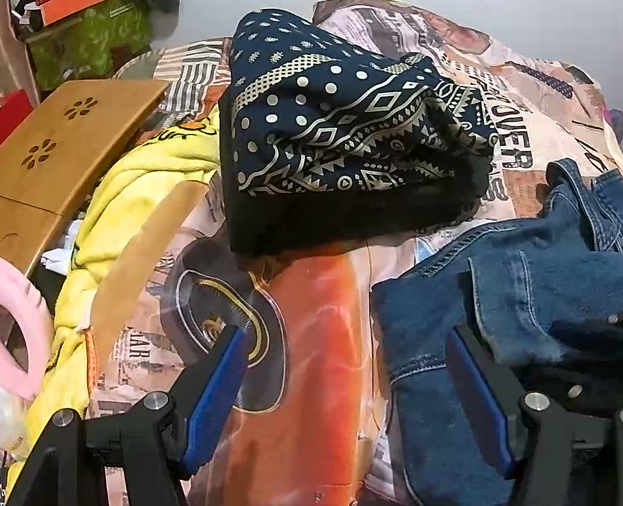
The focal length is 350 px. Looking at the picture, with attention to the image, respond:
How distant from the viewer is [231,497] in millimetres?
201

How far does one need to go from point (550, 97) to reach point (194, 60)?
34.39 inches

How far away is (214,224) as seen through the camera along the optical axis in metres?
0.314

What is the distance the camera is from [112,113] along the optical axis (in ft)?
1.701

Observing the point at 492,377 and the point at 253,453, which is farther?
the point at 253,453

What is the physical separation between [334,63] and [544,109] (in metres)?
0.595

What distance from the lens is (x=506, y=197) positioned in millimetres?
317

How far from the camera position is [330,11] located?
55.8cm

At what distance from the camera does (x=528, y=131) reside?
0.359 meters

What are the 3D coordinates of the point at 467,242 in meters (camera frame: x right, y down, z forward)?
(0.134, -0.008, 0.278)

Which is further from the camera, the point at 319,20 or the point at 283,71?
the point at 319,20

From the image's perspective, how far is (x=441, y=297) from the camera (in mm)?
246

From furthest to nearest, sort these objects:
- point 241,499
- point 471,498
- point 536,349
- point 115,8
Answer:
point 115,8 > point 241,499 > point 536,349 > point 471,498

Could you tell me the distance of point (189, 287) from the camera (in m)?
0.277

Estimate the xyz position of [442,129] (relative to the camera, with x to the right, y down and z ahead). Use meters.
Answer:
(0.100, -0.096, 0.243)

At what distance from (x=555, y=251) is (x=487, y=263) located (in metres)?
0.089

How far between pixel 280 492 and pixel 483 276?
0.701 ft

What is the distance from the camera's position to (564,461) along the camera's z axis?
0.152ft

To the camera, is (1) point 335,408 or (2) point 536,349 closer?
(2) point 536,349

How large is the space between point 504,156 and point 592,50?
57.64 inches

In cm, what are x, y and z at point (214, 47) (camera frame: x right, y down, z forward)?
(-27.6, -54.7, 79.5)

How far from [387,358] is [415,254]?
114mm

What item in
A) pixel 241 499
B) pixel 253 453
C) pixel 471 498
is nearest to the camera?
pixel 471 498
